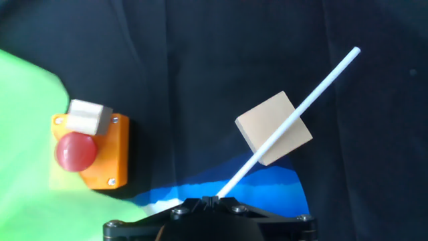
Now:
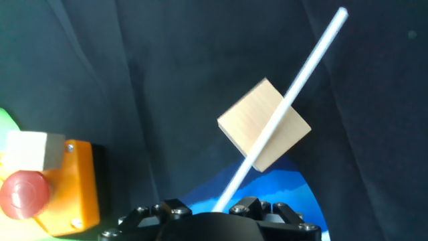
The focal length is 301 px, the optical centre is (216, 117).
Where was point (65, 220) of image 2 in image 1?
[103, 178]
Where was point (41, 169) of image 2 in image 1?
[93, 134]
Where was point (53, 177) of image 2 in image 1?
[98, 141]
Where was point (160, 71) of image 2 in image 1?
[193, 66]
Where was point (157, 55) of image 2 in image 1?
[192, 52]
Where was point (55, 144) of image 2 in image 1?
[106, 115]
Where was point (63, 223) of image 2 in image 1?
[101, 180]
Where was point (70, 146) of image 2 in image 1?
[115, 118]
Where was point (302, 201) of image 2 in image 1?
[294, 195]
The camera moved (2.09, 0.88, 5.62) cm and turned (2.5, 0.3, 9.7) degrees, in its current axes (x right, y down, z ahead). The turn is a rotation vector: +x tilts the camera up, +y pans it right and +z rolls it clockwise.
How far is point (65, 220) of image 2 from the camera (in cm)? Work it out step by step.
Match in image 1: (103, 178)
Lens distortion: small
Corrected for the turn = (103, 178) rotated by (-2.5, -0.3, -9.7) degrees = (113, 211)
Disparity in x = 113 - 65 = 48 px
Pixels from centre = 113 - 216 = -103 px
Depth = (focal length * move right - pixels from centre * move ahead) / disparity = (301 * 2.09 - (-103) * 5.62) / 48 = (629.09 - (-578.86)) / 48 = 1207.95 / 48 = 25.2 cm
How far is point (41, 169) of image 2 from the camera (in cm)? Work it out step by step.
Match in image 1: (93, 134)
Lens distortion: small
Corrected for the turn = (93, 134) rotated by (-2.5, -0.3, -9.7) degrees = (96, 168)
Disparity in x = 96 - 41 = 55 px
Pixels from centre = 96 - 216 = -120 px
Depth = (focal length * move right - pixels from centre * move ahead) / disparity = (301 * 2.09 - (-120) * 5.62) / 55 = (629.09 - (-674.4)) / 55 = 1303.49 / 55 = 23.7 cm
